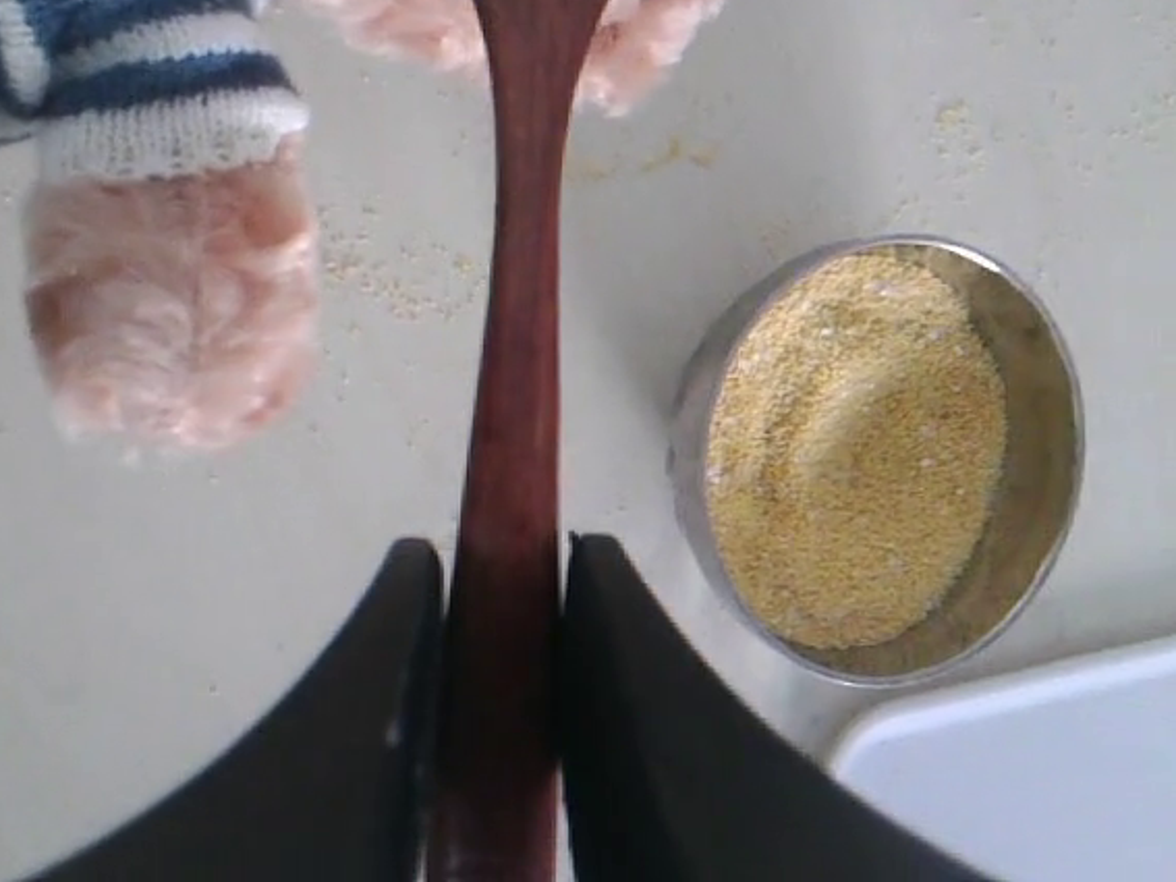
Question: In terms of depth, which comes first from the camera: the small round shiny metal bowl at pixel 1006,569 or the white tray at pixel 1036,773?
Answer: The small round shiny metal bowl.

Question: 10 centimeters of clearance, enough for the small round shiny metal bowl at pixel 1006,569?
Answer: No.

